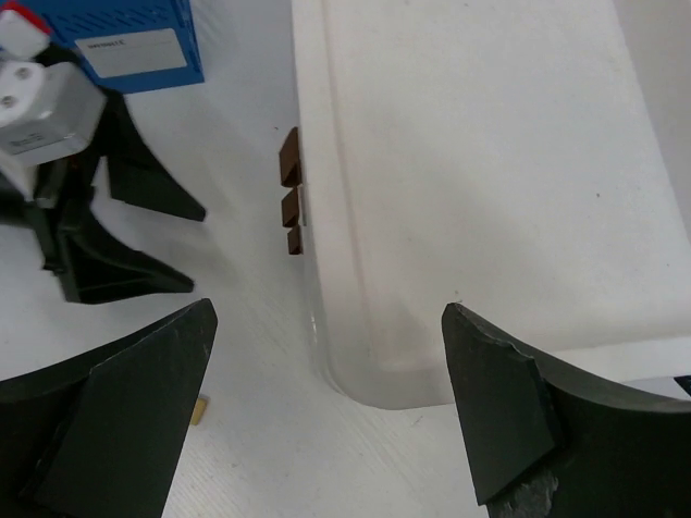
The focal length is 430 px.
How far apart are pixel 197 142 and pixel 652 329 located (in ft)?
1.415

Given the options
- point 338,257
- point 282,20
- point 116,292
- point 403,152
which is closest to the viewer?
point 338,257

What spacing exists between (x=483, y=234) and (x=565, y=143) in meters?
0.069

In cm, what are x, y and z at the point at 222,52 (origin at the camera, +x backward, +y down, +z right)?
(-49.1, -23.7, -14.2)

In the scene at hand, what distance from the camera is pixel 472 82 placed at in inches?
8.68

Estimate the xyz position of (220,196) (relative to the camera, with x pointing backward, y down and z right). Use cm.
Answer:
(-44.5, -6.5, -13.0)

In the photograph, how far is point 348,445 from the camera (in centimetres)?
39.1

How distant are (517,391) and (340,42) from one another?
7.57 inches

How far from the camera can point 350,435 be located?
39.4 centimetres

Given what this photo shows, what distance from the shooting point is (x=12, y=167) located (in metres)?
0.204

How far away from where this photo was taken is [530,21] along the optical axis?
0.234 metres

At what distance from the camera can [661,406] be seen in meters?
0.061

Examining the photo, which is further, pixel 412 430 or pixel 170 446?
pixel 412 430

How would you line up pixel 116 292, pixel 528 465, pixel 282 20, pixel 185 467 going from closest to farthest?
pixel 528 465 < pixel 116 292 < pixel 185 467 < pixel 282 20

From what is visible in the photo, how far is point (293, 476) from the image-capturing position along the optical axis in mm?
380

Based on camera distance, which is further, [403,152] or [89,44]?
[89,44]

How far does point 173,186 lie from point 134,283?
8.4 centimetres

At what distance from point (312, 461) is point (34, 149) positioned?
324mm

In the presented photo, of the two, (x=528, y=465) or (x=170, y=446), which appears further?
(x=170, y=446)

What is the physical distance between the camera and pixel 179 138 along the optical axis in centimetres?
45.8

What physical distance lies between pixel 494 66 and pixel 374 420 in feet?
1.026

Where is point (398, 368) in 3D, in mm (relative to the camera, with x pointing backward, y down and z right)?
(-173, 45, 22)

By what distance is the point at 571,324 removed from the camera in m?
0.190
